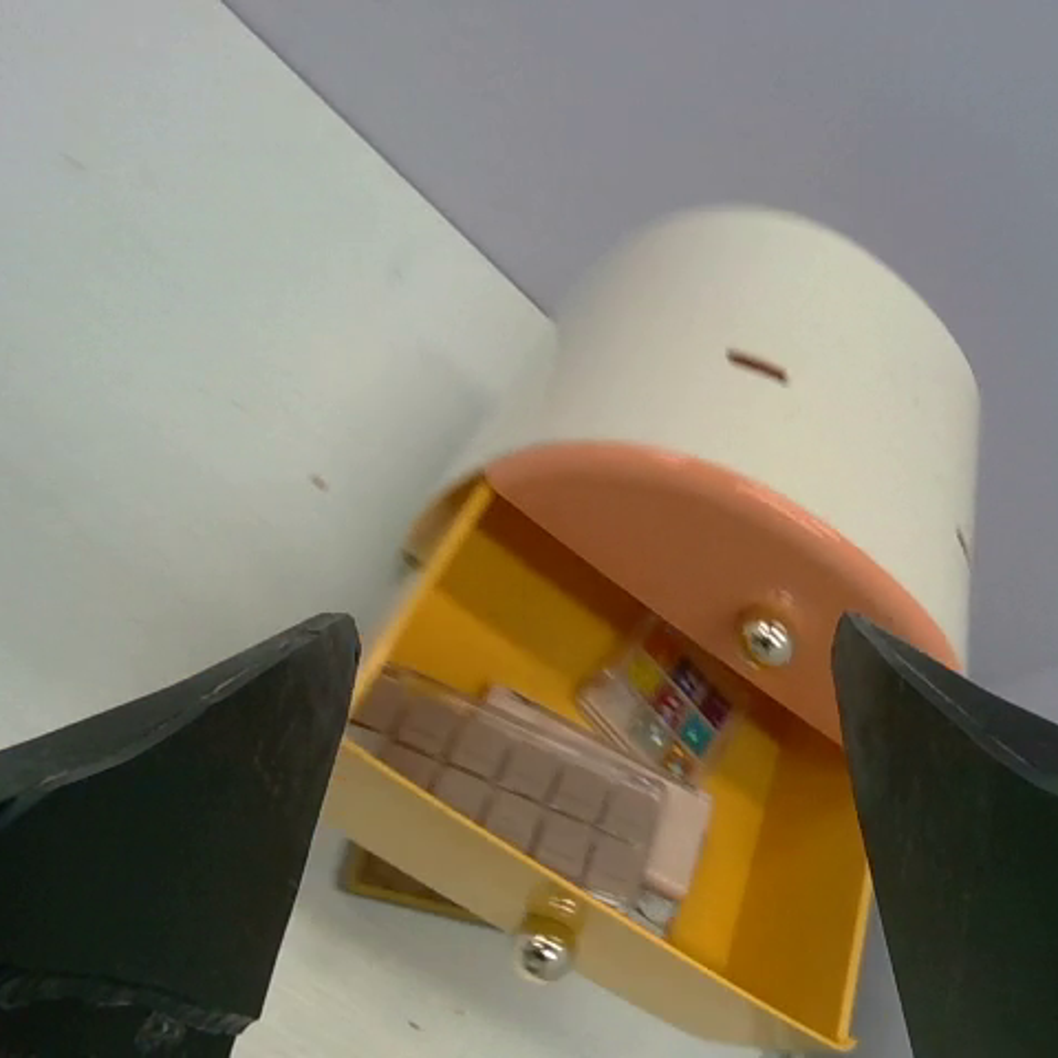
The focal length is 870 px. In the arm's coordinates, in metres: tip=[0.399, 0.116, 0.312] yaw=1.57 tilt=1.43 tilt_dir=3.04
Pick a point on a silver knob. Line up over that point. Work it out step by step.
Silver knob: at (768, 640)
Spot straight below the gripper: (215, 860)
Offset right in the image ≈ 0.125 m
Offset up in the image ≈ 0.058 m
Image right, in the arm's axes = (cos(yaw), sin(yaw)) = (cos(1.57), sin(1.57)) = (0.001, 1.000)
Image up, in the arm's axes = (-sin(yaw), cos(yaw)) = (-1.000, 0.001)
Move = offset right × image right + offset up × image up = 0.125 × (0.001, 1.000) + 0.058 × (-1.000, 0.001) = (-0.058, 0.125) m
New position = tip + move = (0.399, 0.116) + (-0.058, 0.125) = (0.341, 0.241) m
Length of the move = √((-0.058)² + 0.125²) = 0.138 m
Lined up before the move (within 0.02 m)? 0.138 ≥ 0.02, so no
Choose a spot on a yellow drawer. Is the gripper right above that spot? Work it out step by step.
Yellow drawer: at (508, 607)
Spot straight below the gripper: (215, 860)
Offset right in the image ≈ 0.077 m
Offset up in the image ≈ 0.099 m
Image right, in the arm's axes = (cos(yaw), sin(yaw)) = (cos(1.57), sin(1.57)) = (0.001, 1.000)
Image up, in the arm's axes = (-sin(yaw), cos(yaw)) = (-1.000, 0.001)
Move = offset right × image right + offset up × image up = 0.077 × (0.001, 1.000) + 0.099 × (-1.000, 0.001) = (-0.099, 0.077) m
New position = tip + move = (0.399, 0.116) + (-0.099, 0.077) = (0.300, 0.193) m
Length of the move = √((-0.099)² + 0.077²) = 0.125 m
Lined up (within 0.02 m)? 0.125 ≥ 0.02, so no
